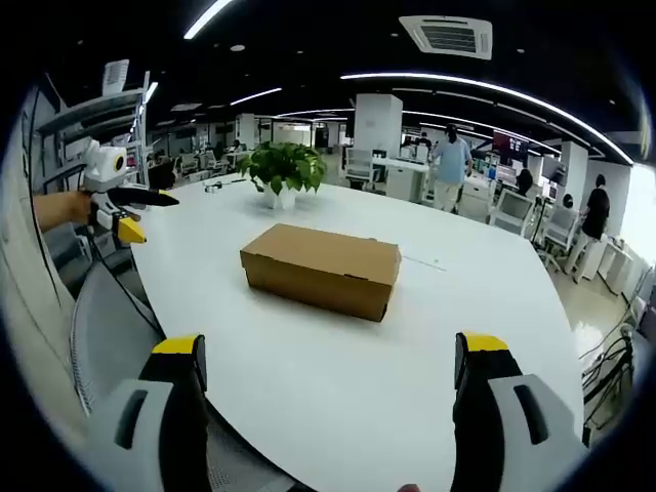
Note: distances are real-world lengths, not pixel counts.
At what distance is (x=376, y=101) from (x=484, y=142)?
3349mm

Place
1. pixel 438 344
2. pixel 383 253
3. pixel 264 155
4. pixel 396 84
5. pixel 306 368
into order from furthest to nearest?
pixel 396 84, pixel 264 155, pixel 383 253, pixel 438 344, pixel 306 368

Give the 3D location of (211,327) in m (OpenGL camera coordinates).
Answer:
(-0.216, -0.157, -0.333)

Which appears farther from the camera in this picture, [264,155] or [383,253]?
[264,155]

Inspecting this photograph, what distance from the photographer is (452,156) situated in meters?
2.246

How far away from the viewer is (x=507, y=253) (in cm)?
62.3

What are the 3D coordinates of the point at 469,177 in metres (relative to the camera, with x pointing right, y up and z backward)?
(2.123, 0.975, -2.651)

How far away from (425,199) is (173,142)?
6.940 metres

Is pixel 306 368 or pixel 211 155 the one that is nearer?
pixel 306 368

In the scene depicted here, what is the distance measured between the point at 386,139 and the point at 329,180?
2.179 metres

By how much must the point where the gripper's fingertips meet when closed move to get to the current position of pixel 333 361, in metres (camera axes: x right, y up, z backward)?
(-0.004, -0.129, -0.171)

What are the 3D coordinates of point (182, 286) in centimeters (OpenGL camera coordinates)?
(-34.8, -10.5, -42.3)

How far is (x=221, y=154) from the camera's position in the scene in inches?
214.70

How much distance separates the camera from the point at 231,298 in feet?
1.346

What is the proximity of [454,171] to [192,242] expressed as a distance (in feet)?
9.179

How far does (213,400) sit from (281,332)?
17.0 cm

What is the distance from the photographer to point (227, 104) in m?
5.105

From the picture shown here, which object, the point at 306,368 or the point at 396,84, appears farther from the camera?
the point at 396,84

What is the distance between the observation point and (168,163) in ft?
7.326

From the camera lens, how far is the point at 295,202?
1013 millimetres

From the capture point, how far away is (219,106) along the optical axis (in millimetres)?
5100

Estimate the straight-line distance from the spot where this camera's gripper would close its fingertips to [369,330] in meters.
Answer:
0.257

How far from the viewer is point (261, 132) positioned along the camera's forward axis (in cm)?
561.7

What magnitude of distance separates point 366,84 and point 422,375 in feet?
19.385

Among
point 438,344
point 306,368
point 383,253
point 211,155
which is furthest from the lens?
point 211,155

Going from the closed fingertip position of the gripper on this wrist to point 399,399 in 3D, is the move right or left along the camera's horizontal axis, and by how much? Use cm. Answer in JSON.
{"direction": "right", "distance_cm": 8.8}

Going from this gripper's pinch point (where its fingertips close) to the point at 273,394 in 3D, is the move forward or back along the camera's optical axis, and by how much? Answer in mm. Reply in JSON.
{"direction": "forward", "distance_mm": 112}
